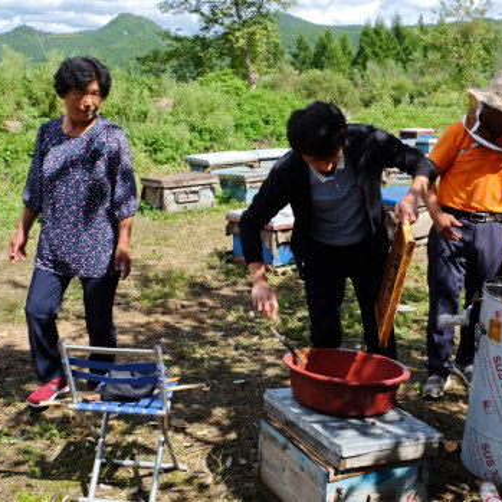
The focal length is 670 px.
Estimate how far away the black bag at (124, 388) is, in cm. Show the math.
Opposite edges: (100, 385), (156, 387)
Real span ≈ 28.6 cm
Span in the image = √((156 − 100)² + (387 − 385)²) = 56 px
Depth = focal length × real span / span in the image = 670 × 28.6 / 56 = 342.2 cm
